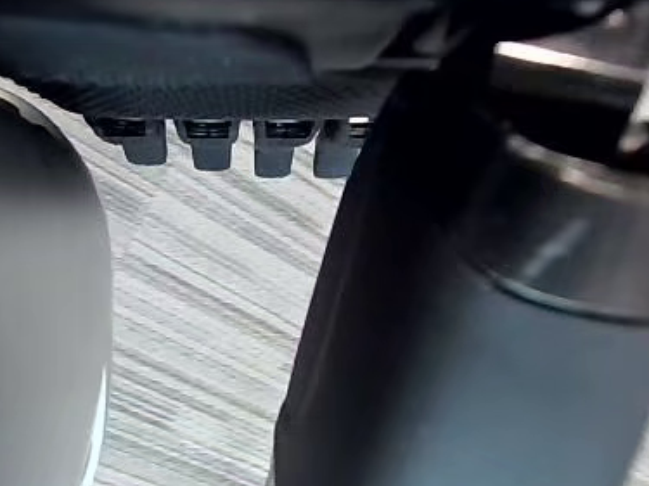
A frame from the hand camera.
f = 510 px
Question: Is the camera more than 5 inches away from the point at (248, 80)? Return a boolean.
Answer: False

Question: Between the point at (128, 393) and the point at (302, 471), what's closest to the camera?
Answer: Closer: the point at (302, 471)

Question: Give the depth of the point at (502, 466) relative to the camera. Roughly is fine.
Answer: 2 inches from the camera.

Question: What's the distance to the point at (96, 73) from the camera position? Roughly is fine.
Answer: Maybe 2 inches.

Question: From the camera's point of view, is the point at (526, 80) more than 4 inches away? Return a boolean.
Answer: False

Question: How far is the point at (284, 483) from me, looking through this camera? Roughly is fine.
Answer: That's 3 inches.

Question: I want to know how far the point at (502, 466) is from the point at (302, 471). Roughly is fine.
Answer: 1 inch

